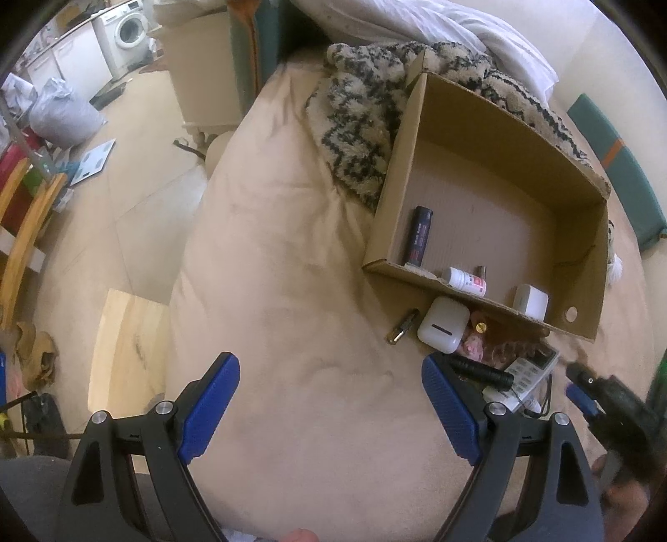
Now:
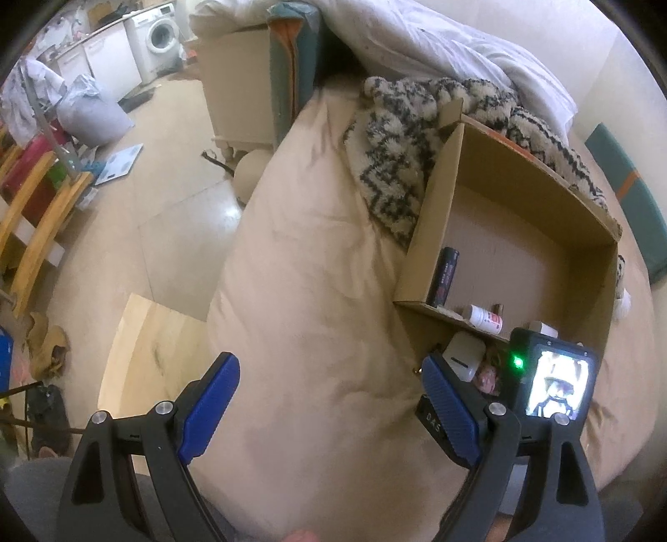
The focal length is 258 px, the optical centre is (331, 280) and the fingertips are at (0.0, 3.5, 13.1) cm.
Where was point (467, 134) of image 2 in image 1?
[430, 84]
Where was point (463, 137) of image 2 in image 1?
[426, 87]
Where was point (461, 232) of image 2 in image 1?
[434, 191]
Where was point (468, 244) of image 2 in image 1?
[442, 203]
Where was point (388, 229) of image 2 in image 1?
[353, 191]
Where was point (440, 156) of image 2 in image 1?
[405, 113]
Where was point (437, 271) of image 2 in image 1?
[409, 232]
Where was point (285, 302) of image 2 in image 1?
[245, 276]
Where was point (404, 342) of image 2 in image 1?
[375, 309]
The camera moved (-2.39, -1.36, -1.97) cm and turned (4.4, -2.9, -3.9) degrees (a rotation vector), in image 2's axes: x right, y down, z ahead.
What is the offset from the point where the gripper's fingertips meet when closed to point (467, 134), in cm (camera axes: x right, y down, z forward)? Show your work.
In image 1: (430, 84)
Lens distortion: too large to triangulate
Depth by eye ≈ 20.8 cm
Right of the camera ≈ 14.2 cm
Down from the camera ≈ -15.2 cm
Offset = (right, down, depth) - fingertips = (14.2, -15.2, 20.8) - (0.0, 3.5, 13.1) = (14.2, -18.7, 7.7) cm
Is that point where the fingertips would close? no
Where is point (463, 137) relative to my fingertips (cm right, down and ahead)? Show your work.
In image 1: (426, 87)
Lens distortion: too large to triangulate
Depth by eye ≈ 21.6 cm
Right of the camera ≈ 14.0 cm
Down from the camera ≈ -15.2 cm
Offset = (right, down, depth) - fingertips = (14.0, -15.2, 21.6) - (0.0, 3.5, 13.1) = (14.0, -18.7, 8.5) cm
Is that point where the fingertips would close? no
